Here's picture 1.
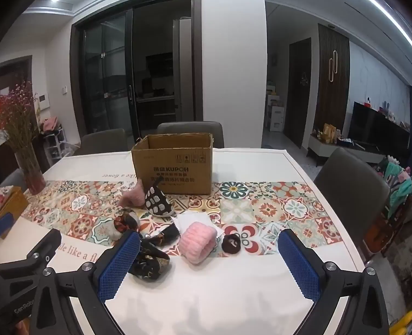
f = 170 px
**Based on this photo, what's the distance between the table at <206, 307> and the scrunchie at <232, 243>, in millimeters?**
155 mm.

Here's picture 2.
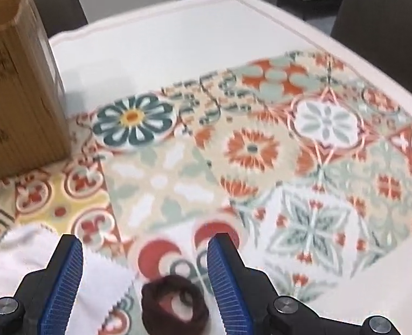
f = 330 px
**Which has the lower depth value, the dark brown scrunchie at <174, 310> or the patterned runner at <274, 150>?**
The dark brown scrunchie.

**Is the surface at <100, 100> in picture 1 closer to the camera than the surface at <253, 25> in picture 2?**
No.

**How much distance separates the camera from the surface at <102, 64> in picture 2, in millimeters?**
449 mm.

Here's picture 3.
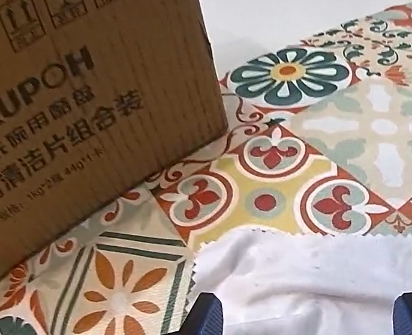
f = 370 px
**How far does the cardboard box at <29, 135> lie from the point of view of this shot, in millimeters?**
175 mm.

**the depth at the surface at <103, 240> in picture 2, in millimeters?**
247 mm.

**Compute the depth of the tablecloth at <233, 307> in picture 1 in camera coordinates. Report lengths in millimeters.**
220 mm.

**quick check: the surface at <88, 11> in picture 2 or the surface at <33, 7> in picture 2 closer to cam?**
The surface at <33, 7> in picture 2.

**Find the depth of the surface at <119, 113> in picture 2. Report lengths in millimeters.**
361 mm.

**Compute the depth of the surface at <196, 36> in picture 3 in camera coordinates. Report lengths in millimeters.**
191 mm.

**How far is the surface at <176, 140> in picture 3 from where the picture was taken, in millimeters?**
223 mm.

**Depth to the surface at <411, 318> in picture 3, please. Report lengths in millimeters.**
87 mm.

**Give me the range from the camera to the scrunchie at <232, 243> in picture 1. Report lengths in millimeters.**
343 mm.

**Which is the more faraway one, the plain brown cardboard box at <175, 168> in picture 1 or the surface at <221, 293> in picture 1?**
The plain brown cardboard box at <175, 168> in picture 1.

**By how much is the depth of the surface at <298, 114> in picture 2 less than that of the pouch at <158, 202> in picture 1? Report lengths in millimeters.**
71 mm.

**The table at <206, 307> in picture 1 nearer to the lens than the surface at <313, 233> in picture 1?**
Yes.

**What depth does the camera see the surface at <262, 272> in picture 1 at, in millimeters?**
279 mm.

